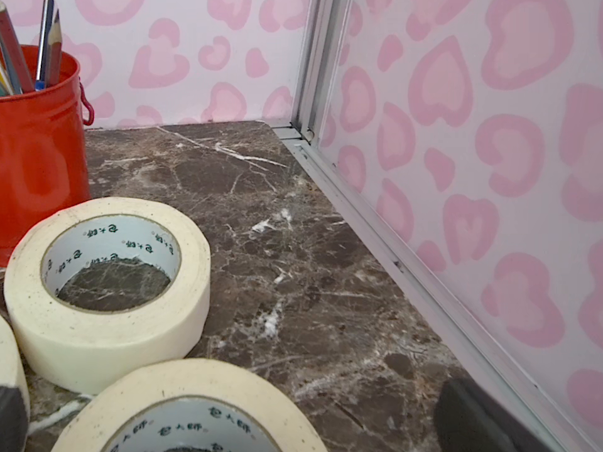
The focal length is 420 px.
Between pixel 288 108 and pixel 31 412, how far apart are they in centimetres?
44.0

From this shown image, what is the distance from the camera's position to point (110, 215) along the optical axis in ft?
0.85

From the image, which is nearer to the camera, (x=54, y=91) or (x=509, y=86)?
(x=54, y=91)

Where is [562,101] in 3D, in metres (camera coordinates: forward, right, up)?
(0.314, 0.171, 0.081)

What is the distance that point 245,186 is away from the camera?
0.39 meters

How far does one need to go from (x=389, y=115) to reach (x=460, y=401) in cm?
38.5

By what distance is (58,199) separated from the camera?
25.4 cm

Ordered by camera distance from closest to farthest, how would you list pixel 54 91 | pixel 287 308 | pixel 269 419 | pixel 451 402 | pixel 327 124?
pixel 451 402, pixel 269 419, pixel 54 91, pixel 287 308, pixel 327 124

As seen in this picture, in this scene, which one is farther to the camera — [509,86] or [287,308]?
[509,86]

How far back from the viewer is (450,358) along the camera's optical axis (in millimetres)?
288

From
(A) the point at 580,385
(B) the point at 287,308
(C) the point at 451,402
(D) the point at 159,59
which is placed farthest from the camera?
(D) the point at 159,59

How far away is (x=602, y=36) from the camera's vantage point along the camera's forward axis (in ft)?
0.94

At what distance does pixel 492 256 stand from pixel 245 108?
0.31m

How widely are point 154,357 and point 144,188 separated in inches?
7.15

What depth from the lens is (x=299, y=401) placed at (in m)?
0.24

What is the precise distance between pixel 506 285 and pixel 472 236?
0.139 ft

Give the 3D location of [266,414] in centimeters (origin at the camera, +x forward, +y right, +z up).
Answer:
(19.3, -1.7, -7.4)

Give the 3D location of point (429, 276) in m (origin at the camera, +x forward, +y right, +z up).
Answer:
(0.415, 0.109, -0.038)

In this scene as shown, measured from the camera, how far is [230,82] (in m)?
0.50

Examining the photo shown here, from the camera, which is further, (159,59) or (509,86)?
(159,59)

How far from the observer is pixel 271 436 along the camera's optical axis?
0.19m

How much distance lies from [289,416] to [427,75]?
31.8 cm

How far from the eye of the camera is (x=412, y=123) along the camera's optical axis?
42.8 cm
